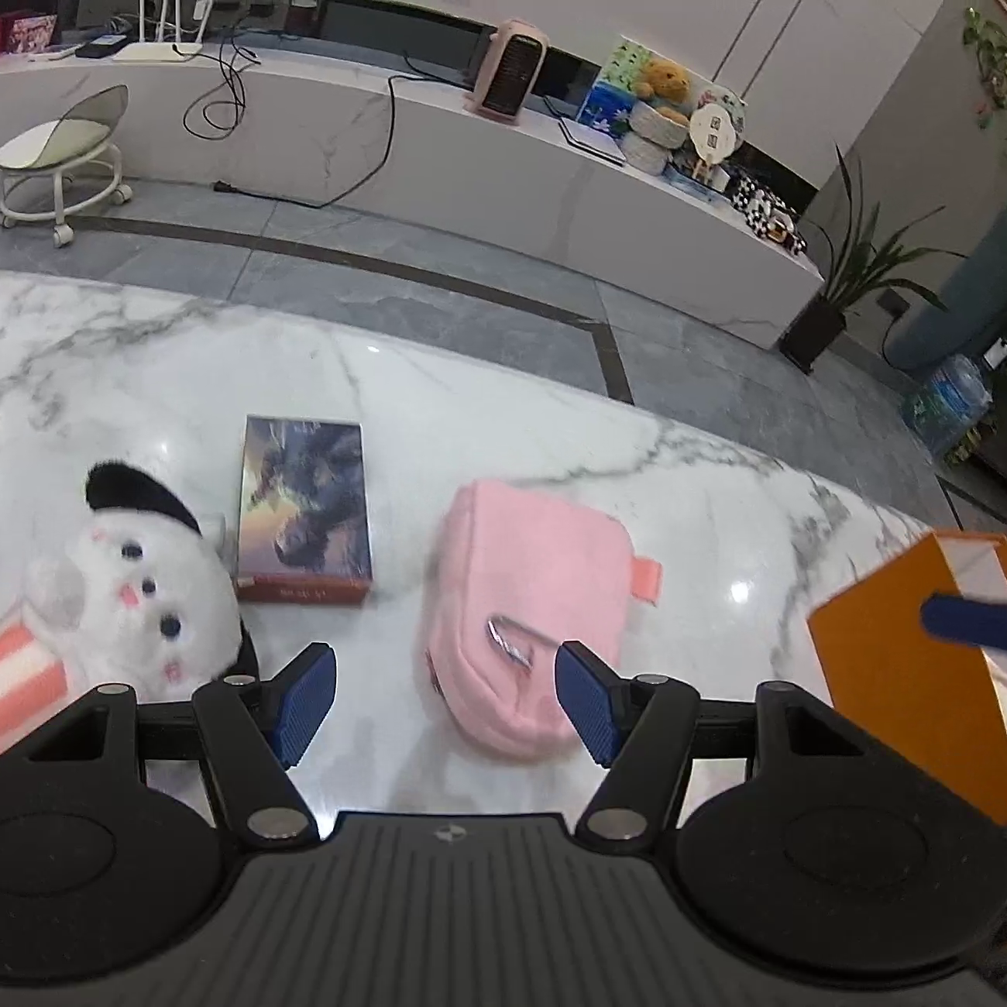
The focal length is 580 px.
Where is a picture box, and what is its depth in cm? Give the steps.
Position in the image: (302, 508)
Endpoints: (239, 507), (366, 513)
Apparent size = sqrt((366 - 239)^2 + (513 - 507)^2) = 127 px
Physical size ≈ 5.6 cm
Depth = focal length * physical size / apparent size = 580 * 5.6 / 127 = 25.6 cm
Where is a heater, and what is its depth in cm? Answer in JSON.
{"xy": [508, 70], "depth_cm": 91.9}
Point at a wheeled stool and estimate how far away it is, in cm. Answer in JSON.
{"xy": [59, 163], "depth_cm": 76.2}
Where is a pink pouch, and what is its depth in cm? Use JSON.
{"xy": [524, 611], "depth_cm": 23.2}
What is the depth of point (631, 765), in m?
0.072
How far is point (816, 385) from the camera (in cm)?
153.6
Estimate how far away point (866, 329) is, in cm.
170.1
